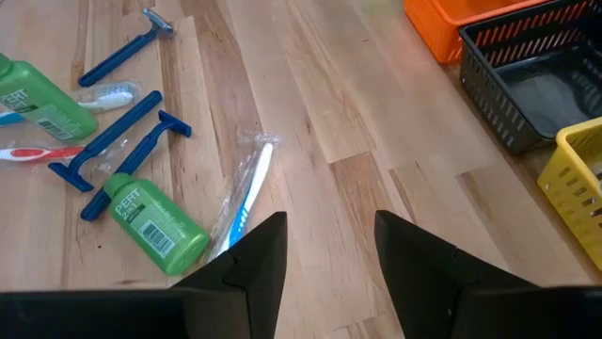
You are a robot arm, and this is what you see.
Imagine arms parked at each side of the frame. Which arm, left or right, would need to stretch less to reach the green bottle at <172, 240>?
(A) left (B) right
A

From which side should air be blown at the green bottle at <172, 240> to move it toward the photo's middle, left or right?
(A) right (B) left
B

If the image is split into two equal columns numbered 0 and 1 from the right, which holds the orange bin at <437, 15>, column 0 or column 1?
(A) column 0 (B) column 1
A

